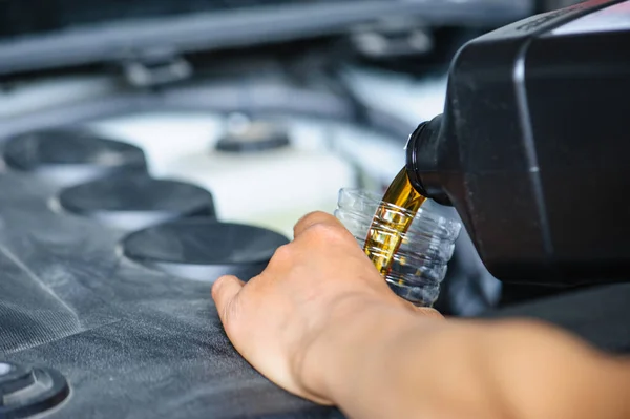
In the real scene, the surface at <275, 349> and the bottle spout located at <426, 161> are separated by 5.2 in, point to point.
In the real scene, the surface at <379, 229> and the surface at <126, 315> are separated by 6.2 in, point to point.
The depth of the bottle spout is 30.8 in.
